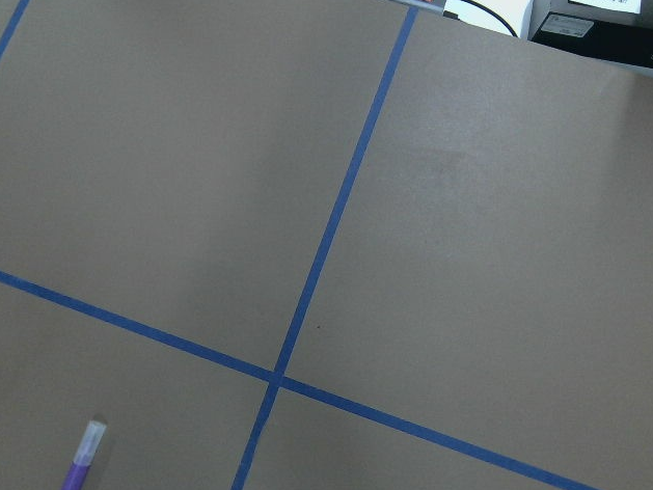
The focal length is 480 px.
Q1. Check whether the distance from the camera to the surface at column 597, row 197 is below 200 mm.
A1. No.

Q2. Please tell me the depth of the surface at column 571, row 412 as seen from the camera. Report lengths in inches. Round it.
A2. 17 in.

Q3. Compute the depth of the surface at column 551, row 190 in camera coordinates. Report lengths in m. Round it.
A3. 0.46 m.

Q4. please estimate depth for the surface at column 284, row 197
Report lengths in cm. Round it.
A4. 47 cm.

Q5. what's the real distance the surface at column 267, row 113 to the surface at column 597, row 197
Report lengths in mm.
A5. 334 mm.

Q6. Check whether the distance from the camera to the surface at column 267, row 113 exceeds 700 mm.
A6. No.

